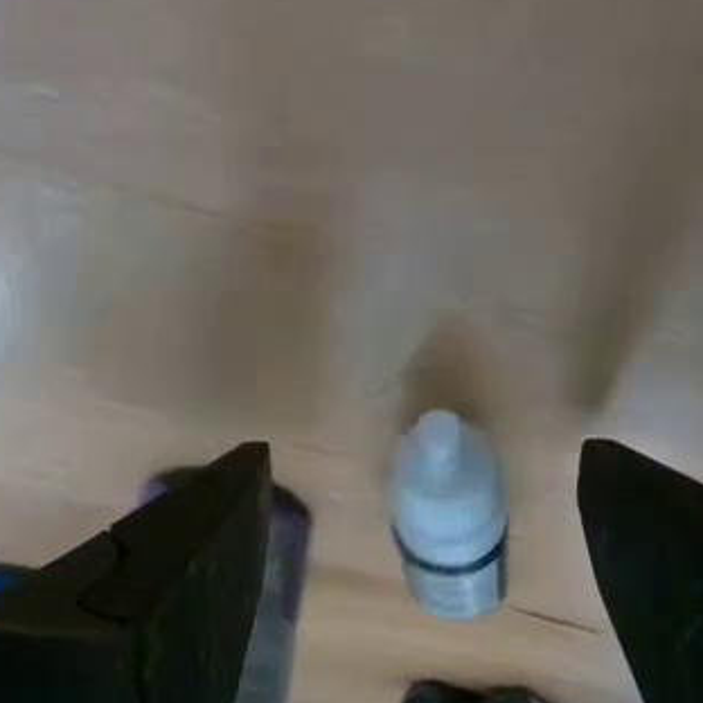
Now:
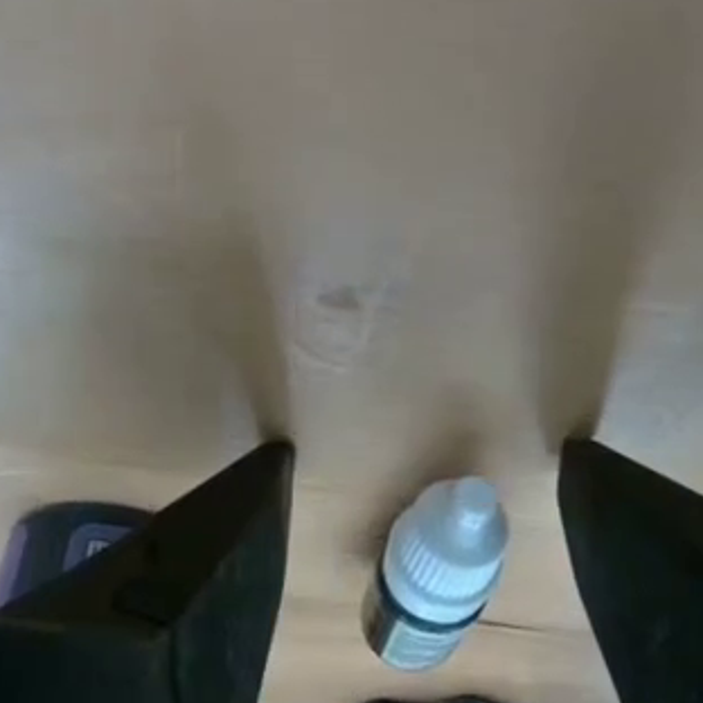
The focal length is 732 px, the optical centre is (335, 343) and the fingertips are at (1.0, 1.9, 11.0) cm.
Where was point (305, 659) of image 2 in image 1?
[357, 634]
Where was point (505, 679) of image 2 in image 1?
[548, 673]
